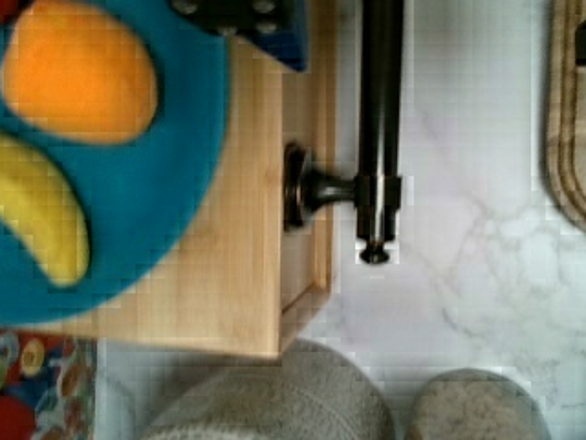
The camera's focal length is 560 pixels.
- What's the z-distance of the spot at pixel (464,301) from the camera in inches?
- ~14.5 inches
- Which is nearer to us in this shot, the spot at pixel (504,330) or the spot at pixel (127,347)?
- the spot at pixel (504,330)
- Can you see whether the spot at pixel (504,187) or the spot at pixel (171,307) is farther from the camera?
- the spot at pixel (504,187)
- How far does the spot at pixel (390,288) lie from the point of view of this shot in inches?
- ~15.0 inches
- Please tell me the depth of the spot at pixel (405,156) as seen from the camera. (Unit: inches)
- ~14.5 inches
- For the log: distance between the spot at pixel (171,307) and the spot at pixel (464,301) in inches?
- ~7.6 inches
